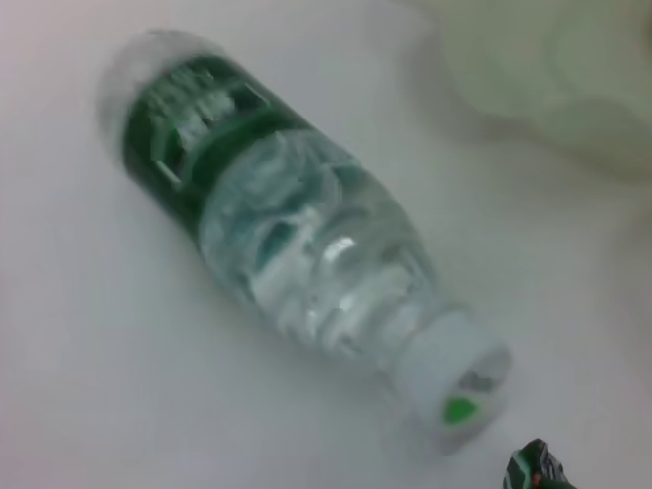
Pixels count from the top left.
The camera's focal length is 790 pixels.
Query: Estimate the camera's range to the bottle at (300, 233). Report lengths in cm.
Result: I'd estimate 23.3 cm.
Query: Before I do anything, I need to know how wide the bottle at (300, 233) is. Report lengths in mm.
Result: Looks like 56 mm.
